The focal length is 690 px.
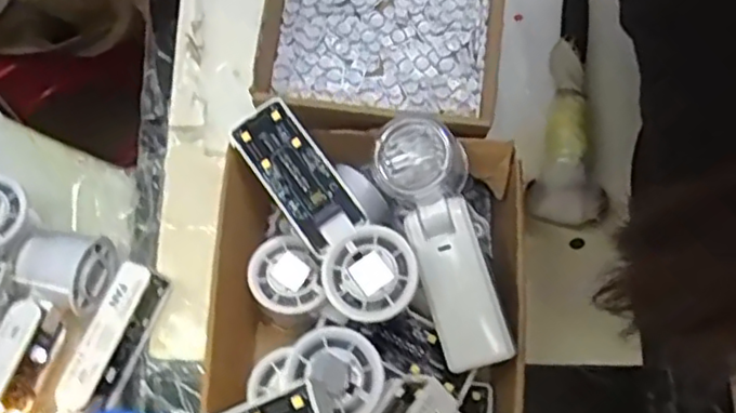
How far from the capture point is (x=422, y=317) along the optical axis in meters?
0.471

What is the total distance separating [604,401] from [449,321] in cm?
16.5

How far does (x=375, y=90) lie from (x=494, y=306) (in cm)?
21.0

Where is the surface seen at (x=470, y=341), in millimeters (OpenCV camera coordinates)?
(65, 85, 435)

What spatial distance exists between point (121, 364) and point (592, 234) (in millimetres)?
371

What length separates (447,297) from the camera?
0.440 m

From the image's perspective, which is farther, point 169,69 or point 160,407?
point 169,69

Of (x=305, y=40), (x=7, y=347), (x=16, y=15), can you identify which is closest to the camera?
(x=7, y=347)

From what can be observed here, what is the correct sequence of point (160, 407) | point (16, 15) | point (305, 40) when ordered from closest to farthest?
point (160, 407)
point (305, 40)
point (16, 15)

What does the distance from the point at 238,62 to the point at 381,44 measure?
0.119 metres

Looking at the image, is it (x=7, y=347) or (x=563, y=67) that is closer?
(x=7, y=347)

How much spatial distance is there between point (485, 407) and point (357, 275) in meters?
0.146

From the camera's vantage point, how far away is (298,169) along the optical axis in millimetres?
457

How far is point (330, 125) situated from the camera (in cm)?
49.5

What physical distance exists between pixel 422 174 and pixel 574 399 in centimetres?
21.7

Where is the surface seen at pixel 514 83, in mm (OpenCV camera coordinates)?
(122, -102, 574)

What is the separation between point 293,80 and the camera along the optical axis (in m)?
0.552

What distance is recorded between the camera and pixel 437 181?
442 millimetres

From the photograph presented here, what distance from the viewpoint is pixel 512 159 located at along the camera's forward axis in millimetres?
488

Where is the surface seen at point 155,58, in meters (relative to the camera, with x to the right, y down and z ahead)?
(-0.180, -0.125, 0.580)

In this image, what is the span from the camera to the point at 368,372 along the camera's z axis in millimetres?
409

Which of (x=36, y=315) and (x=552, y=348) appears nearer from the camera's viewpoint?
(x=36, y=315)

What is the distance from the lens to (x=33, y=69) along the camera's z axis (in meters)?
0.961
